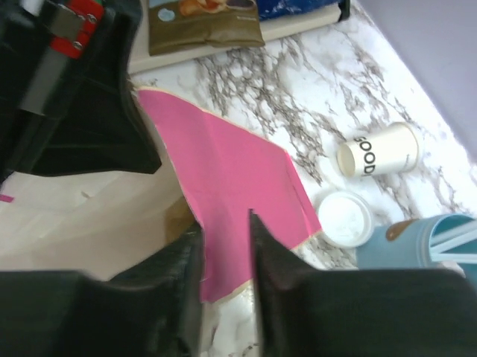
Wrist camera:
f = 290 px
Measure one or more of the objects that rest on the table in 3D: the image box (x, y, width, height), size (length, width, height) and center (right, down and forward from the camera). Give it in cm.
white paper cup: [337, 122, 86, 55]; [11.0, 7.7, 8.9]; [23.3, -4.1, 49.5] cm
white round lid: [317, 190, 57, 58]; [9.2, 8.5, 3.3]; [17.4, 6.8, 48.4] cm

